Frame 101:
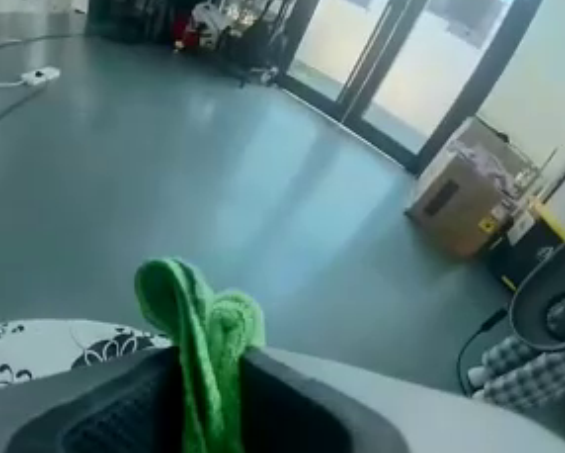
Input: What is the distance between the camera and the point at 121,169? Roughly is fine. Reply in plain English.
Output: About 0.9m from the camera.
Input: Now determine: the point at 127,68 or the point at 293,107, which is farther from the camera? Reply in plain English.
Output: The point at 293,107 is the more distant one.
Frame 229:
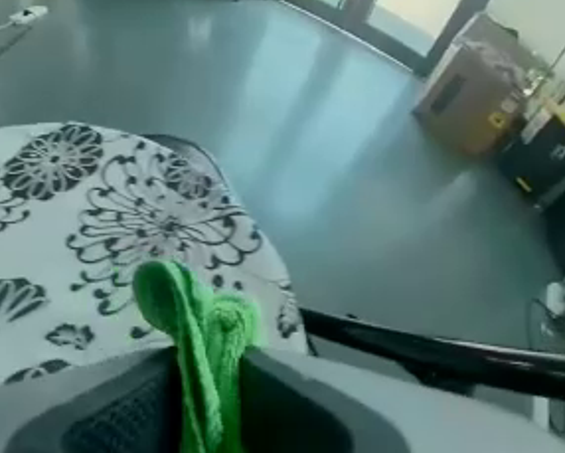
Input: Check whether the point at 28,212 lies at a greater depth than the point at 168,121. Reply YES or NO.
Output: NO
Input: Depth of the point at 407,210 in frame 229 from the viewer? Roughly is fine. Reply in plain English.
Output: I'd estimate 1.1m.
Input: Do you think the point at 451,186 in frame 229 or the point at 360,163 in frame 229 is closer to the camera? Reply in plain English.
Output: The closer one is the point at 360,163 in frame 229.
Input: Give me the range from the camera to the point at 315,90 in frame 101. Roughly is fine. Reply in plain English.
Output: 2.5m from the camera.
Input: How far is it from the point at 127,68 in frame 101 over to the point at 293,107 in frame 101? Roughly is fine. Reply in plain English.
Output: 1.3m
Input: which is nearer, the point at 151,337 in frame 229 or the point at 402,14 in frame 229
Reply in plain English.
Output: The closer one is the point at 151,337 in frame 229.
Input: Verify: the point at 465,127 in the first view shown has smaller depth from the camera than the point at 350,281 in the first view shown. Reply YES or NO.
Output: NO
